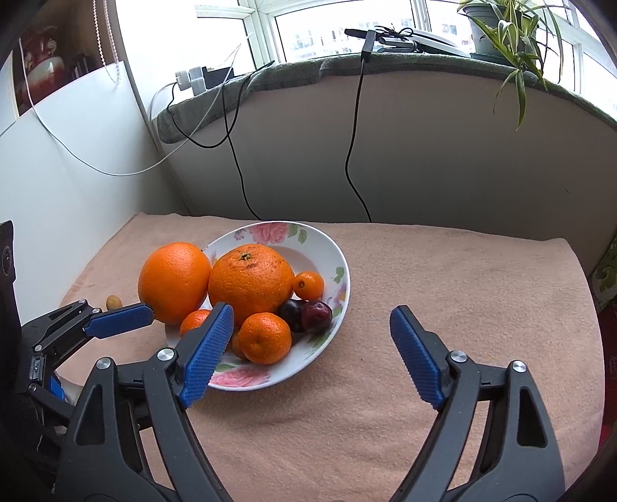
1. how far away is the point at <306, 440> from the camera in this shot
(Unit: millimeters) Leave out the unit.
124
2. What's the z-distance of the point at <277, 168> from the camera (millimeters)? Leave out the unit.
417
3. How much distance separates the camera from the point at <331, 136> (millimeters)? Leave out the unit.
346
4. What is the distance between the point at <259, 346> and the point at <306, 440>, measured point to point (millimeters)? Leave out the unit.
79
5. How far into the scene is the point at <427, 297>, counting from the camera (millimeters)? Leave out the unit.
188
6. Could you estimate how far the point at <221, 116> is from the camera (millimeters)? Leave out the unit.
376
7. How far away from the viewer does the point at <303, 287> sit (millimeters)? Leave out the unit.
180
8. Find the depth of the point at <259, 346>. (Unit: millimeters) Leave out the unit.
142
